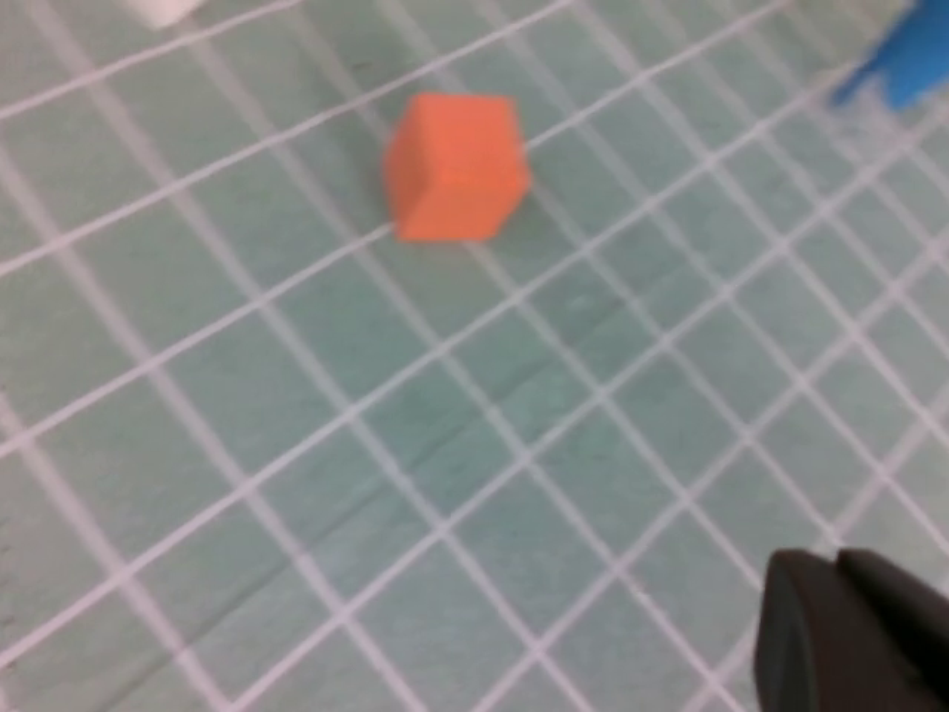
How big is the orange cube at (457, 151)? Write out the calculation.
Physical size: about 5.1 cm
Edge pixels: (457, 95), (457, 239)
Apparent size = 239 - 95 = 144 px
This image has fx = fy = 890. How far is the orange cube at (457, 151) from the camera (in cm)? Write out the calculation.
Depth = focal length * physical size / apparent size = 890 * 5.1 / 144 = 31.5 cm
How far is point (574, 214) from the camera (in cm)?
36.1
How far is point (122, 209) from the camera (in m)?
0.293
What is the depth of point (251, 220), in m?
0.308
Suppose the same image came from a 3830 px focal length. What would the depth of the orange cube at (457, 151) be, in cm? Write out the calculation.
Depth = focal length * physical size / apparent size = 3830 * 5.1 / 144 = 135.6 cm
